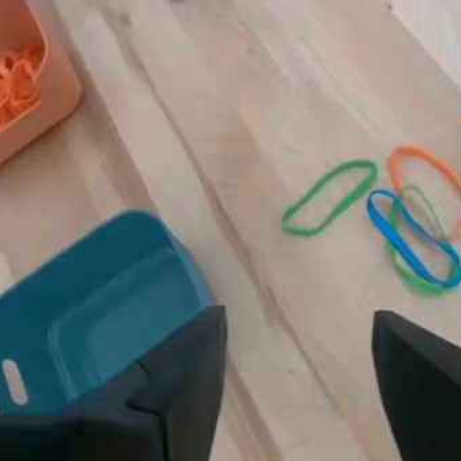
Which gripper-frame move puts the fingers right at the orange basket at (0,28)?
242mm left, 103mm up, 336mm forward
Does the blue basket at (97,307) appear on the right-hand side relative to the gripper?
No
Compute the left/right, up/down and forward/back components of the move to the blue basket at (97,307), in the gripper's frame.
137mm left, 107mm down, 208mm forward
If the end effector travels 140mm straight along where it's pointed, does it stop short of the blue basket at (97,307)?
Yes
